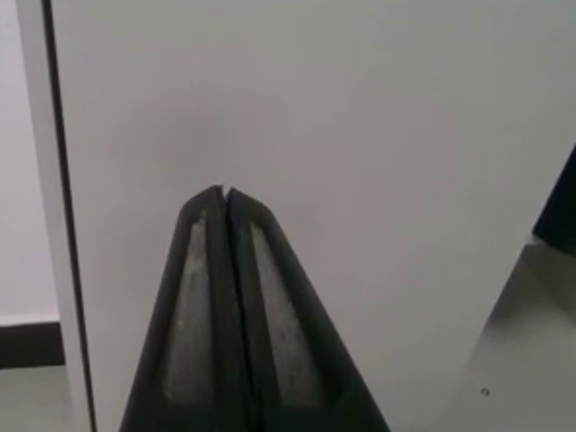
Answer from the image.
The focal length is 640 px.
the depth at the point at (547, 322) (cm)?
approx. 66.8 cm
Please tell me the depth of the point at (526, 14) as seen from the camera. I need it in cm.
approx. 25.9 cm
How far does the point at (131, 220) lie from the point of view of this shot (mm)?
approx. 264 mm
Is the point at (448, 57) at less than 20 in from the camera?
yep
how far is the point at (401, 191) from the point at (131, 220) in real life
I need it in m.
approx. 0.121 m
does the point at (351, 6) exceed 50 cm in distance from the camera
nope
